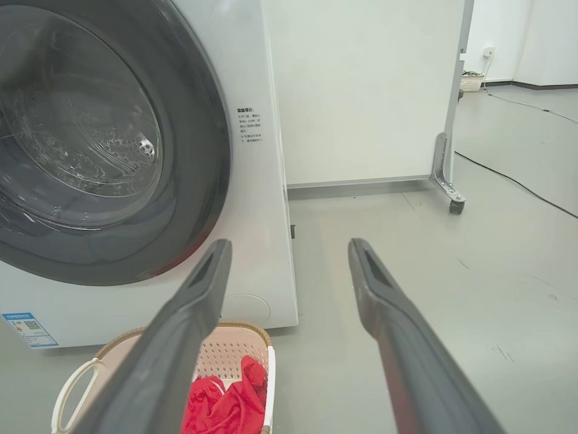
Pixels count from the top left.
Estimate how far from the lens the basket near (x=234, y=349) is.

507mm.

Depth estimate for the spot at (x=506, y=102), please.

2261mm.

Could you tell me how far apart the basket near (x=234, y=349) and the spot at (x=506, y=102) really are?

2729mm.

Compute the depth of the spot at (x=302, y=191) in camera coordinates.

1179mm.

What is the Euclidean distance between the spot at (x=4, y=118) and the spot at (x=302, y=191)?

873mm.

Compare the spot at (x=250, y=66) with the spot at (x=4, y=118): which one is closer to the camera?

The spot at (x=250, y=66).

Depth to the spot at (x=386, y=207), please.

1050mm.

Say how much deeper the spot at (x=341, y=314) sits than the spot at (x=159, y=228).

192mm.

